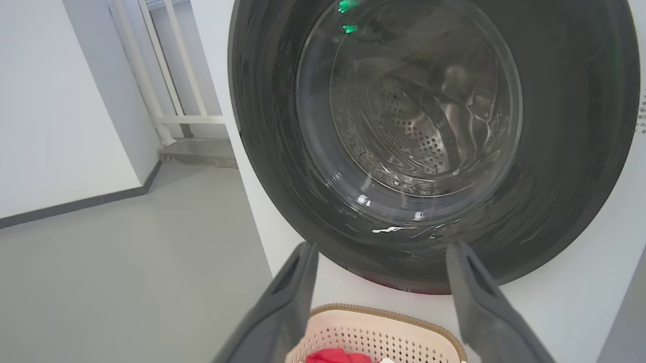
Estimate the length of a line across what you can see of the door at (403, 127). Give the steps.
Physical size ≈ 44.9 cm
Opposite edges: (238, 127), (635, 127)
Size in pixels = 635 - 238 = 397 px
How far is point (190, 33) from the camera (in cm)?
141.7
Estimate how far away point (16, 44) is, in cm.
109.2
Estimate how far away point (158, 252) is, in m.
0.999
